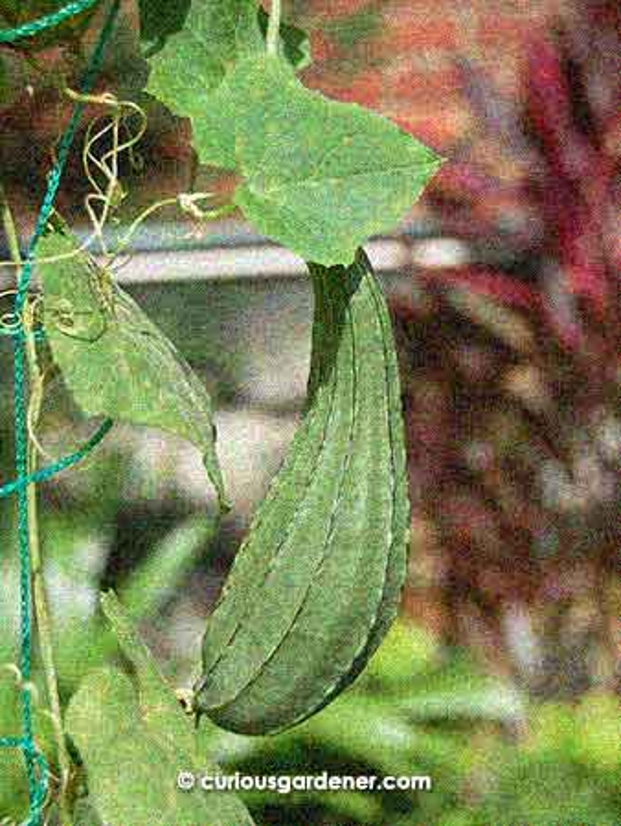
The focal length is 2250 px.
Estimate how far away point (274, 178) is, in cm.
84.3
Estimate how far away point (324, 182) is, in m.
0.85
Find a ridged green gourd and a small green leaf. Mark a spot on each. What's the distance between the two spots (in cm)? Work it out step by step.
Ridged green gourd: at (320, 529), depth ≈ 90.5 cm
Small green leaf: at (118, 353), depth ≈ 86.8 cm
Offset across the image ≈ 10.5 cm
Depth offset = 90.5 − 86.8 = 3.7 cm
Total distance = √(offset across the image² + depth offset²) = √(10.5² + 3.7²) = 11.1 cm
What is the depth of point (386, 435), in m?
0.91
